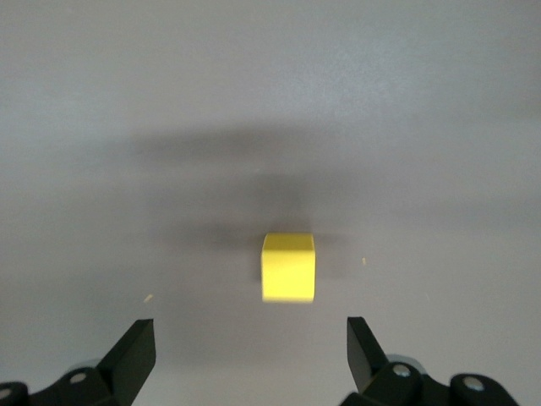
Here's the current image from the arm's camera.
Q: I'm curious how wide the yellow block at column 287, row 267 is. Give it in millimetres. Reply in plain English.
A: Measured across, the yellow block at column 287, row 267 comes to 50 millimetres.
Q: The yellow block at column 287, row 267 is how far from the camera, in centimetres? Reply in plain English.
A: The yellow block at column 287, row 267 has a depth from the camera of 29.8 centimetres.
